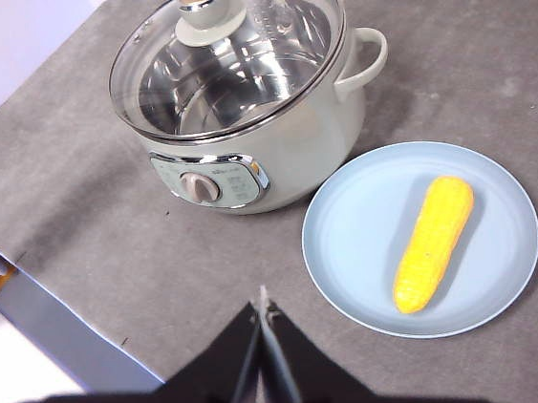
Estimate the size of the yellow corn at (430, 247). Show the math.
Physical size ≈ 12.8 cm
Endpoints: (406, 313), (457, 178)
Size in the image = √((457 - 406)² + (313 - 178)²) = 144 px
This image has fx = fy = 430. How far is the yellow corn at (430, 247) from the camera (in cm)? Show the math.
Distance from the camera = focal length · physical size / size in the image = 430 · 12.8 / 144 = 38.2 cm
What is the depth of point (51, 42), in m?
1.328
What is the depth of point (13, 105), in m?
0.762
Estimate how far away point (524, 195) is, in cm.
36.7
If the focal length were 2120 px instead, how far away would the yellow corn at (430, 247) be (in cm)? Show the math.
Distance from the camera = focal length · physical size / size in the image = 2120 · 12.8 / 144 = 188.4 cm
